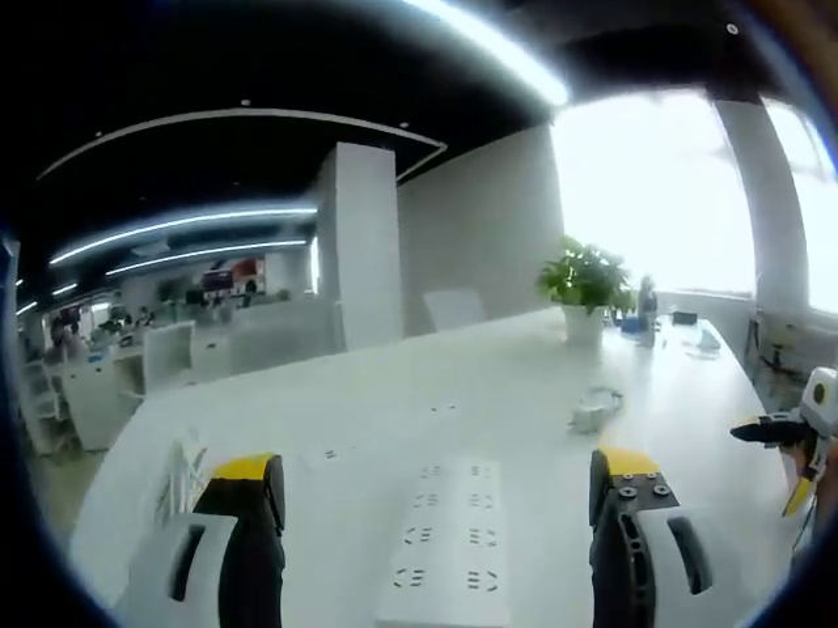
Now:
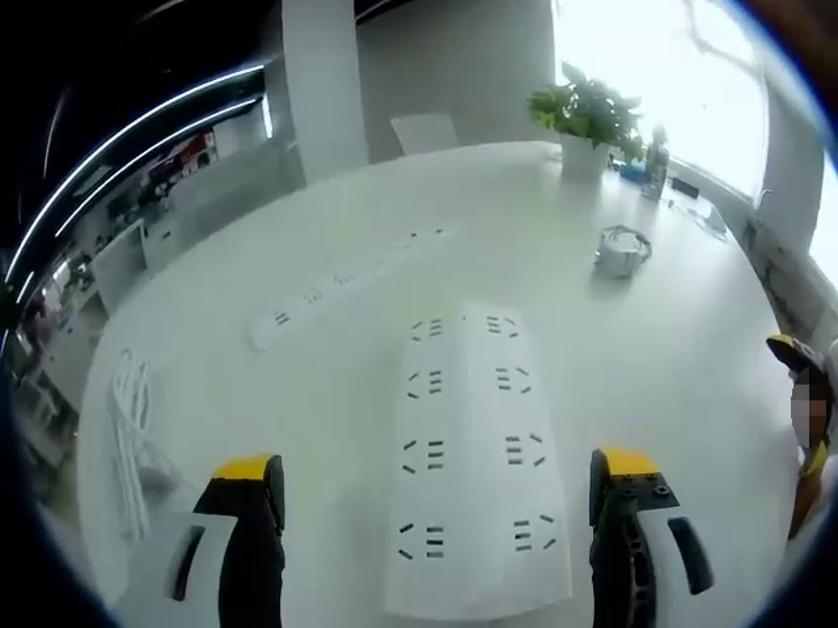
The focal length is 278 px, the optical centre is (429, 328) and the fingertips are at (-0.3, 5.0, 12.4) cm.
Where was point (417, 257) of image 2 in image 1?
[432, 424]
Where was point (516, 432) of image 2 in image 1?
[477, 527]
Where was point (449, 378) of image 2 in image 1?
[440, 498]
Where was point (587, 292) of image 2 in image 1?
[560, 448]
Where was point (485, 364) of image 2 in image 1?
[464, 492]
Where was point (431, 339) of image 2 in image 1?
[433, 477]
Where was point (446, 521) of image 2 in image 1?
[426, 567]
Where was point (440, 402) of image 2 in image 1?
[432, 510]
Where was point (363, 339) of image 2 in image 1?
[386, 476]
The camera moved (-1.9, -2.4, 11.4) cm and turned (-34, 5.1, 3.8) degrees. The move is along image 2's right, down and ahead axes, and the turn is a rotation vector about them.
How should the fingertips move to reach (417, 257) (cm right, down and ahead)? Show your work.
In image 1: (432, 424)
Lens distortion: too large to triangulate
Depth ≈ 31.9 cm
Right of the camera ≈ -1.5 cm
Down from the camera ≈ -8.3 cm
Offset = (right, down, depth) - fingertips = (-1.5, -8.3, 31.9) - (-0.3, 5.0, 12.4) = (-1.2, -13.3, 19.5) cm
Is that point where the fingertips would close? no
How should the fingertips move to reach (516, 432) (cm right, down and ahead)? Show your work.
In image 1: (477, 527)
Lens distortion: too large to triangulate
Depth ≈ 13.5 cm
Right of the camera ≈ 4.6 cm
Down from the camera ≈ 5.5 cm
Offset = (right, down, depth) - fingertips = (4.6, 5.5, 13.5) - (-0.3, 5.0, 12.4) = (4.9, 0.5, 1.1) cm
Is that point where the fingertips would close? maybe
